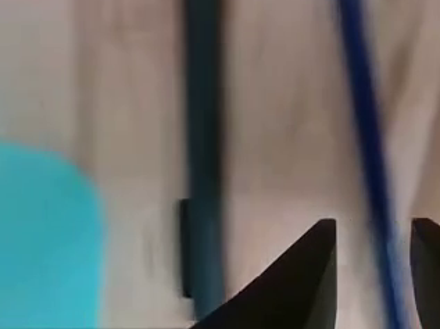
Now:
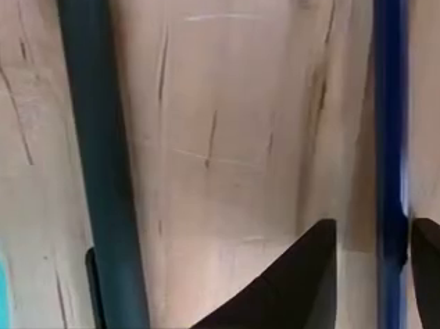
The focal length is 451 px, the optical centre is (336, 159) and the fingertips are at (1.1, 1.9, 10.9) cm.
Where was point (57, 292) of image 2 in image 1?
[151, 235]
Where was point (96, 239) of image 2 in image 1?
[190, 190]
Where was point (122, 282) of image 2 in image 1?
[210, 232]
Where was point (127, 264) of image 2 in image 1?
[211, 219]
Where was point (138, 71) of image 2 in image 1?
[236, 44]
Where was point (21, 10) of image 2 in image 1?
out of view
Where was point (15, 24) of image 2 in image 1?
out of view
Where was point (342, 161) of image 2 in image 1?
[415, 139]
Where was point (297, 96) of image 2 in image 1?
[382, 73]
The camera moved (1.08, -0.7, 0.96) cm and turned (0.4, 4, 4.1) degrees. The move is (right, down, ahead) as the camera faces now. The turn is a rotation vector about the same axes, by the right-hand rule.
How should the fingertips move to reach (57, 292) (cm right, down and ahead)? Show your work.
In image 1: (151, 235)
Lens distortion: small
With the camera's turn undone = (151, 235) rotated by (-0.4, -4, -4.1) degrees = (119, 255)
Disparity in x = 119 - 57 = 62 px
Pixels from centre = 119 - 336 = -217 px
Depth = (focal length * move right - pixels from centre * move ahead) / disparity = (451 * 1.08 - (-217) * 0.96) / 62 = (487.08 - (-208.32)) / 62 = 695.4 / 62 = 11.2 cm
Right of the camera = (x - centre x) * depth / focal length = (57 - 336) * 11.2 / 451 = -6.9 cm
Down from the camera = (y - centre y) * depth / focal length = (292 - 159) * 11.2 / 451 = 3.3 cm
From the fingertips = (right, down, depth) - fingertips = (-6.9, 3.3, 11.2) - (1.1, 1.9, 10.9) = (-8.0, 1.4, 0.3) cm
Between the fingers? no
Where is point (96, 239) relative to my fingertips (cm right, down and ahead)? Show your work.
In image 1: (190, 190)
Lens distortion: small
With the camera's turn undone = (190, 190) rotated by (-0.4, -4, -4.1) degrees = (157, 206)
Disparity in x = 157 - 96 = 61 px
Pixels from centre = 157 - 336 = -179 px
Depth = (focal length * move right - pixels from centre * move ahead) / disparity = (451 * 1.08 - (-179) * 0.96) / 61 = (487.08 - (-171.84)) / 61 = 658.92 / 61 = 10.8 cm
Right of the camera = (x - centre x) * depth / focal length = (96 - 336) * 10.8 / 451 = -5.7 cm
Down from the camera = (y - centre y) * depth / focal length = (239 - 159) * 10.8 / 451 = 1.9 cm
From the fingertips = (right, down, depth) - fingertips = (-5.7, 1.9, 10.8) - (1.1, 1.9, 10.9) = (-6.8, 0.0, -0.1) cm
Between the fingers? no
